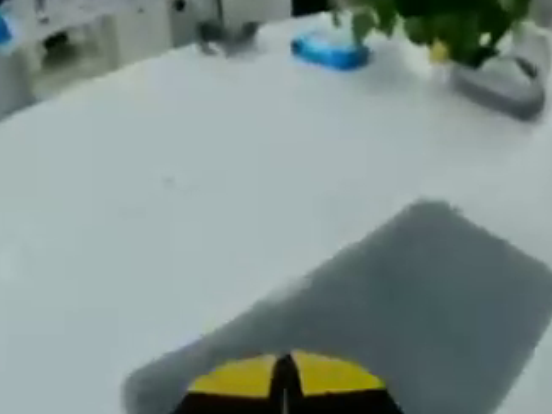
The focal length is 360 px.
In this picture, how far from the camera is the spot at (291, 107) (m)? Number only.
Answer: 0.579
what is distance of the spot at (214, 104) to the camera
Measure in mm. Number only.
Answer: 612
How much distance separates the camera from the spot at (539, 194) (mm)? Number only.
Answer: 376
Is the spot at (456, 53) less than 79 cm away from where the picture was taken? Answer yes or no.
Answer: yes
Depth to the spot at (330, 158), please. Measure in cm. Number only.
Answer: 45.7
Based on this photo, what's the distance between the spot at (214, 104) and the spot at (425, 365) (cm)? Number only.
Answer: 52.8
